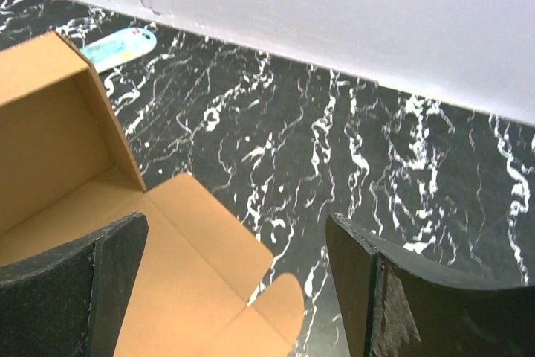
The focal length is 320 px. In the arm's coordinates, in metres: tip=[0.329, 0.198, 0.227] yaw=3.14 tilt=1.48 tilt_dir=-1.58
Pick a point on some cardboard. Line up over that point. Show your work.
Cardboard: pixel (45, 181)
Where the gripper would land: (233, 319)
Offset right in the image ~ -0.206 m
Offset up in the image ~ 0.131 m
Image right, in the arm's axes = (cos(yaw), sin(yaw)) = (cos(3.14), sin(3.14)) = (-1.000, 0.002)
Image up, in the arm's axes = (-sin(yaw), cos(yaw)) = (-0.002, -1.000)
Move = offset right * image right + offset up * image up = -0.206 * (-1.000, 0.002) + 0.131 * (-0.002, -1.000) = (0.206, -0.131) m
New position = tip + move = (0.329, 0.198) + (0.206, -0.131) = (0.535, 0.067) m
Length of the move = sqrt(0.206**2 + (-0.131)**2) = 0.244 m
Already lined up (within 0.02 m)? 0.244 >= 0.02, so no
